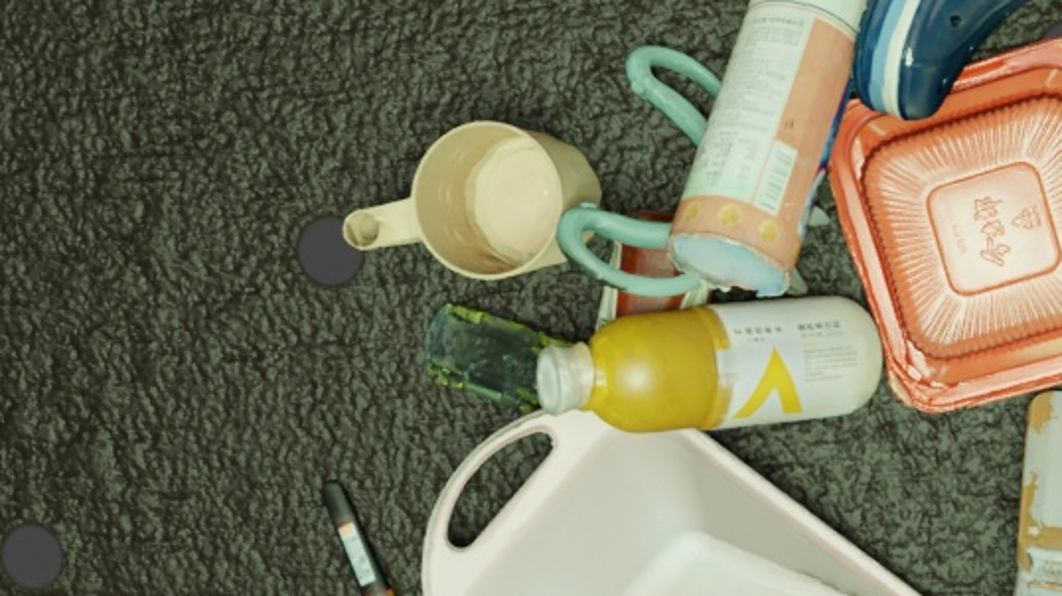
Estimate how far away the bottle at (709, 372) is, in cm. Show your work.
Opposite edges: (536, 383), (881, 351)
Real size ≈ 18.7 cm
Size in the image = √((881 - 536)² + (383 - 351)²) = 346 px
Focal length ≈ 1810 px
Depth = focal length × real size / size in the image = 1810 × 18.7 / 346 = 97.8 cm
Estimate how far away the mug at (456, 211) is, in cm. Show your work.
Opposite edges: (354, 211), (564, 263)
Real size ≈ 12.2 cm
Size in the image = √((564 - 354)² + (263 - 211)²) = 216 px
Depth = focal length × real size / size in the image = 1810 × 12.2 / 216 = 102.2 cm
